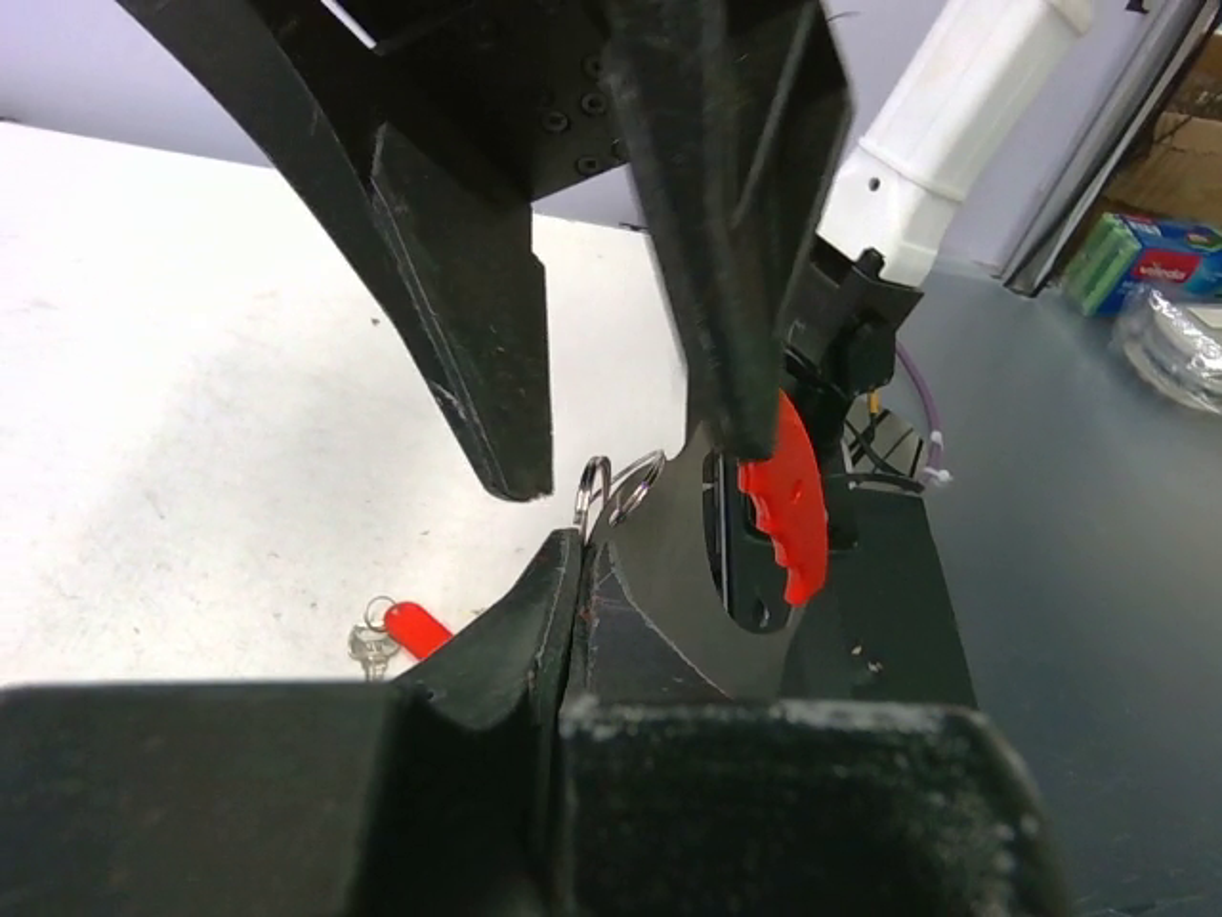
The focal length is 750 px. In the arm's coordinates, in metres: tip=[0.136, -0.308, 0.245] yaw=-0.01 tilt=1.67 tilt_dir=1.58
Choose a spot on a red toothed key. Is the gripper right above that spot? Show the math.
Red toothed key: pixel (413, 629)
Where the gripper would land: (526, 896)
Gap right in the picture: about -0.068 m
Gap up in the picture: about 0.116 m
Picture right, in the arm's axes = (cos(yaw), sin(yaw)) = (cos(-0.01), sin(-0.01)) = (1.000, -0.010)
Picture up, in the arm's axes = (-sin(yaw), cos(yaw)) = (0.010, 1.000)
Move = gap right * picture right + gap up * picture up = -0.068 * (1.000, -0.010) + 0.116 * (0.010, 1.000) = (-0.067, 0.117) m
Goal = tip + move = (0.136, -0.308) + (-0.067, 0.117) = (0.069, -0.191) m
Distance to move = sqrt((-0.067)^2 + 0.117^2) = 0.135 m
Lined up (within 0.02 m)? 0.135 >= 0.02, so no
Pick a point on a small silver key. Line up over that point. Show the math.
Small silver key: pixel (371, 644)
Where the gripper would land: (526, 896)
Gap right in the picture: about -0.088 m
Gap up in the picture: about 0.108 m
Picture right, in the arm's axes = (cos(yaw), sin(yaw)) = (cos(-0.01), sin(-0.01)) = (1.000, -0.010)
Picture up, in the arm's axes = (-sin(yaw), cos(yaw)) = (0.010, 1.000)
Move = gap right * picture right + gap up * picture up = -0.088 * (1.000, -0.010) + 0.108 * (0.010, 1.000) = (-0.087, 0.109) m
Goal = tip + move = (0.136, -0.308) + (-0.087, 0.109) = (0.049, -0.199) m
Distance to move = sqrt((-0.087)^2 + 0.109^2) = 0.139 m
Lined up before moving (within 0.02 m)? 0.139 >= 0.02, so no
